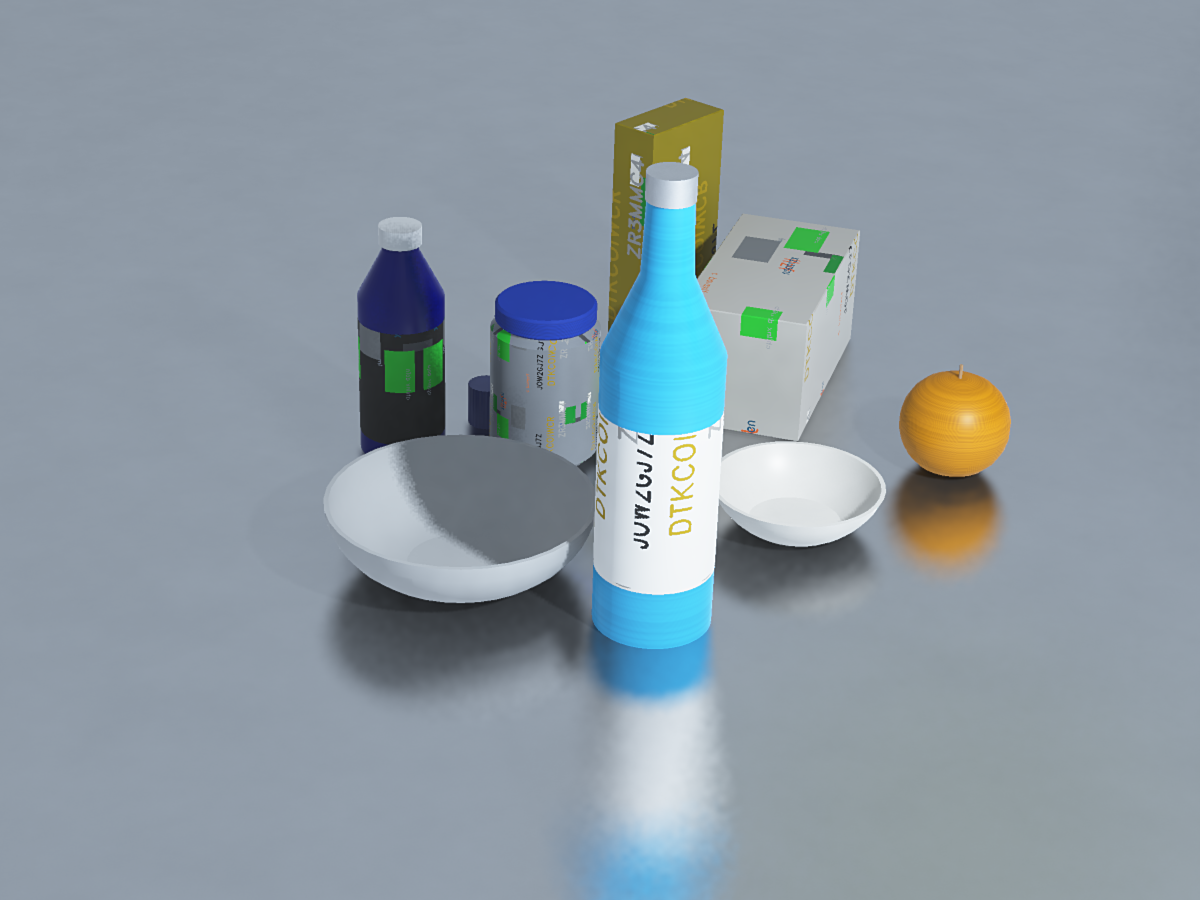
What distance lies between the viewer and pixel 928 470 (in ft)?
5.235

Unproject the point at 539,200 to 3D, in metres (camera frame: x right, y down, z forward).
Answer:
(-0.055, -0.227, 2.044)

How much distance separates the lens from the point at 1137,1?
264.8 cm

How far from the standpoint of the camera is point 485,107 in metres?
2.259

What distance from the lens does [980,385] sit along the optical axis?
157.6 cm

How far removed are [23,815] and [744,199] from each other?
1036mm

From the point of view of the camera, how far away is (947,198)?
6.816 ft

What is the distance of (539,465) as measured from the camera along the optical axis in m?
1.517

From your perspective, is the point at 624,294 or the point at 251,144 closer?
the point at 624,294

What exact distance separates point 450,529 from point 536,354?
13.6cm

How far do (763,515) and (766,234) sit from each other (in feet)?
0.969

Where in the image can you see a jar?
[546,368]

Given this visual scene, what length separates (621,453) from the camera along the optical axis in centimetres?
134.0

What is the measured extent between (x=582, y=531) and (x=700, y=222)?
0.432 meters

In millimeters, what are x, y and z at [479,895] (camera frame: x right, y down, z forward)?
(-63, 234, 1184)

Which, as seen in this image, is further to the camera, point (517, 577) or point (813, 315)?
point (813, 315)

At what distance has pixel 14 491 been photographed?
5.074 ft

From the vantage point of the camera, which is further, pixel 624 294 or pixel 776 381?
pixel 624 294
